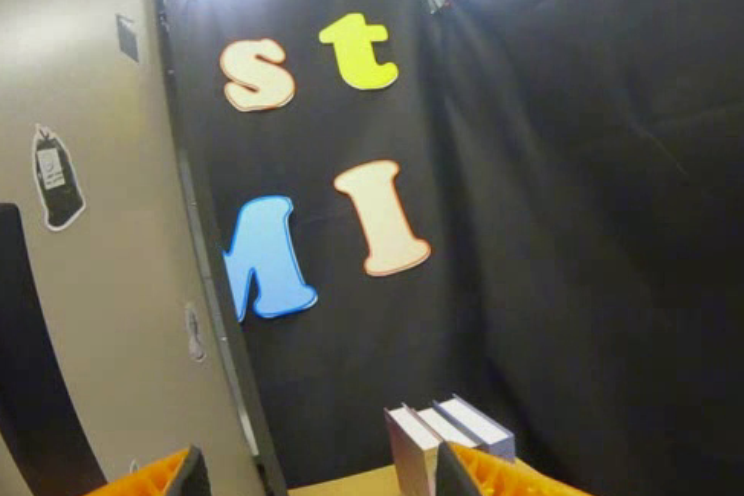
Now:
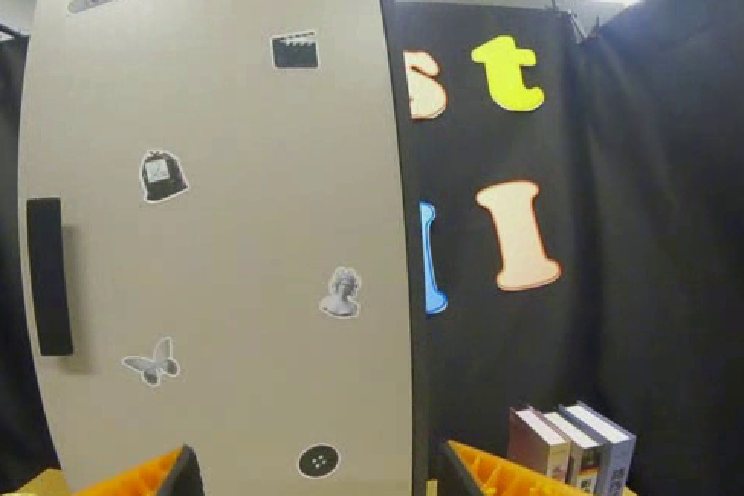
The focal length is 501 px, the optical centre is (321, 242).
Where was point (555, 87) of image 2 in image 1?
[409, 61]
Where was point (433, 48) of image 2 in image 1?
[277, 33]
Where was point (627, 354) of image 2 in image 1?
[512, 331]
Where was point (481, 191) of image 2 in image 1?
[339, 176]
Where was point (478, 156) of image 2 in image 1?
[332, 140]
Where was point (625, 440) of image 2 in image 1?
[505, 438]
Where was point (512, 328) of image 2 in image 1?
[388, 314]
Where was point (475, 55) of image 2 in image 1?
[324, 36]
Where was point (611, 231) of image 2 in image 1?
[479, 204]
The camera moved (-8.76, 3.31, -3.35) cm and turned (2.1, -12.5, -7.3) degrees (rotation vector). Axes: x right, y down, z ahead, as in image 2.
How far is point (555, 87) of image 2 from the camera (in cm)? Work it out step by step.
Same point in image 1: (409, 61)
Lens distortion: too large to triangulate
Depth by eye ≈ 133.4 cm
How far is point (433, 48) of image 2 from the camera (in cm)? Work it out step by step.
Same point in image 1: (277, 33)
Lens distortion: too large to triangulate
Depth by eye ≈ 139.5 cm
